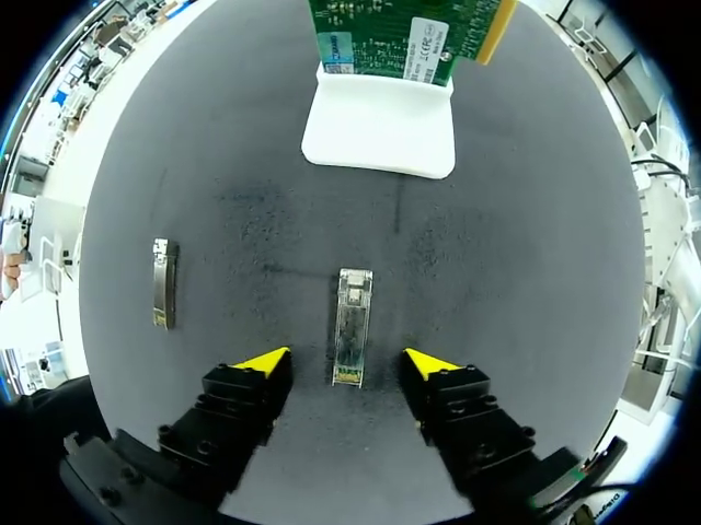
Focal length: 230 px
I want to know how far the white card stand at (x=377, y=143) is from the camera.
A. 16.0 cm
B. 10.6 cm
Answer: B. 10.6 cm
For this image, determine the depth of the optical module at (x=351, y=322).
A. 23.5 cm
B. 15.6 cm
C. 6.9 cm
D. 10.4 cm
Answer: D. 10.4 cm
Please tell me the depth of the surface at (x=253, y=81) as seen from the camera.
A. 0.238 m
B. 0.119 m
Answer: B. 0.119 m
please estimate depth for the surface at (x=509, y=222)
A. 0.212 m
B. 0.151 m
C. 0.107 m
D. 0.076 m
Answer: C. 0.107 m
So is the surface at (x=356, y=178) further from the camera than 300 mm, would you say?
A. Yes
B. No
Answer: B. No
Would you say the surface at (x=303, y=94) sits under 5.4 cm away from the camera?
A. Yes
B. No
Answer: B. No
